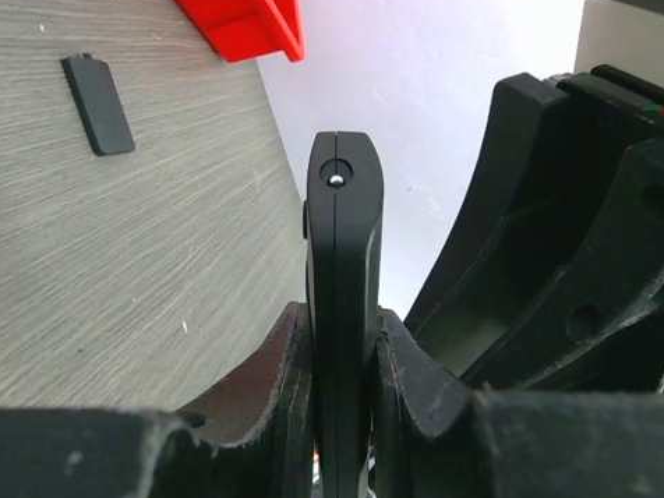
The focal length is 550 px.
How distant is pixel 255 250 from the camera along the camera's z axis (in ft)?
1.70

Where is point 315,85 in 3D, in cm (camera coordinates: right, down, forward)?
(-2.0, -20.8, 70.0)

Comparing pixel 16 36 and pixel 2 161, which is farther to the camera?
pixel 16 36

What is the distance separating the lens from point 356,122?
2.321 ft

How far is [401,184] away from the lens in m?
0.73

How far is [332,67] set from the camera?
2.264 ft

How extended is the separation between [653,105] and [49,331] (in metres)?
0.26

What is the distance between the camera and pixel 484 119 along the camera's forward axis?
0.68 metres

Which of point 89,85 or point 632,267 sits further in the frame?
point 89,85

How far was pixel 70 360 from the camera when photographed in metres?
0.27

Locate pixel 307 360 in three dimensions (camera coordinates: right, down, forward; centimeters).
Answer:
(-0.4, 2.1, 10.3)

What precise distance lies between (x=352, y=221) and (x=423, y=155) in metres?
0.64

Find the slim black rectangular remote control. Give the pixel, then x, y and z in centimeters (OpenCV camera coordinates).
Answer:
(343, 236), at (0.2, -0.2, 9.0)

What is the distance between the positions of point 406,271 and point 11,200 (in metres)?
0.57

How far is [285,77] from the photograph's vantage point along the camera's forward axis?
0.70 m

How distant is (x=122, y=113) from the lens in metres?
0.35

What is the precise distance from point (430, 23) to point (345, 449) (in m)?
0.64

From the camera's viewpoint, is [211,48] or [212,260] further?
[211,48]
